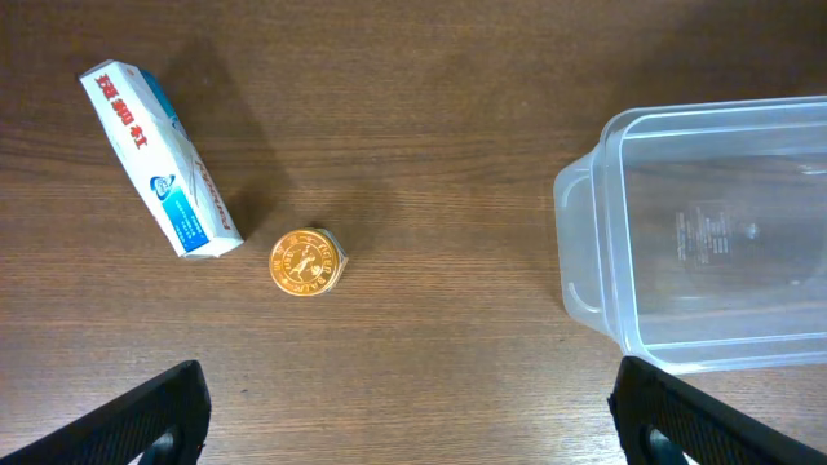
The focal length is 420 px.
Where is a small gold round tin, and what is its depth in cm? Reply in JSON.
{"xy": [308, 258], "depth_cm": 23.9}
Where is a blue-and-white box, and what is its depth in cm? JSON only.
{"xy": [153, 147], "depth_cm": 24.3}
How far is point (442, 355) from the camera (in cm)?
29.3
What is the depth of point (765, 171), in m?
0.315
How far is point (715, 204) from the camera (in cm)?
31.1
